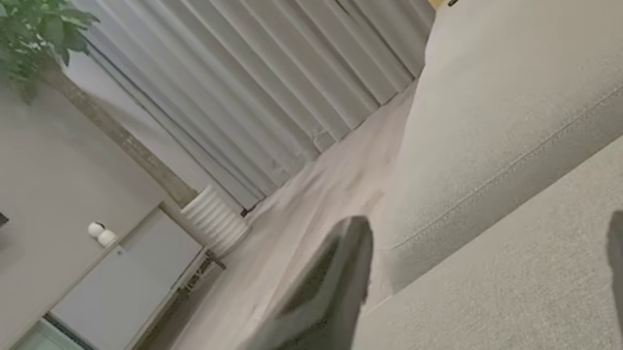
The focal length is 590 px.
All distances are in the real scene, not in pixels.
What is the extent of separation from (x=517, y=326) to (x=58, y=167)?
3580mm

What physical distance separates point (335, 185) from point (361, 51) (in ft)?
4.091

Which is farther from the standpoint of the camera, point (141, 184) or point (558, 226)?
point (141, 184)

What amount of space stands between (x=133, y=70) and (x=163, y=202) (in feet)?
4.315

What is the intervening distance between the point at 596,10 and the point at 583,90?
22.0cm

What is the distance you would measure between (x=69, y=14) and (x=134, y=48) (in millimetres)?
741

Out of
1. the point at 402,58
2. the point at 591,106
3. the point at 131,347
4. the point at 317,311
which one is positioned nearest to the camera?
the point at 317,311

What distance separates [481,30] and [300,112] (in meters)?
3.020

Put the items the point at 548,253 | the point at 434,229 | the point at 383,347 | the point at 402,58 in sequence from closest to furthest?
the point at 548,253 → the point at 383,347 → the point at 434,229 → the point at 402,58

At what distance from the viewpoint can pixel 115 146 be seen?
3913mm

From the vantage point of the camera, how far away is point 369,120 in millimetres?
3926

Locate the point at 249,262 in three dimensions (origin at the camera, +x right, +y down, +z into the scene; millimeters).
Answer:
(-292, 443, 3135)

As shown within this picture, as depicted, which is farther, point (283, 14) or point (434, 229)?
point (283, 14)

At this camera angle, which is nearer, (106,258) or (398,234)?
(398,234)

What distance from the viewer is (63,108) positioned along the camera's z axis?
3874 millimetres

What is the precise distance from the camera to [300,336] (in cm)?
8.4

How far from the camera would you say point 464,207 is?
0.679 metres

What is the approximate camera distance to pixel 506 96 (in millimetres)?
753

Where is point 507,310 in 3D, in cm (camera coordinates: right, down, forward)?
(11.5, 8.2, 33.6)

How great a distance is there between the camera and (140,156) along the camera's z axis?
3.824m

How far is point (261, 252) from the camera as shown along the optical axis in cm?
310.9

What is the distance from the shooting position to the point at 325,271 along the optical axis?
0.097m

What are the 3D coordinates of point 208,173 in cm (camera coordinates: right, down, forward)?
(-69.7, -0.5, 453.8)
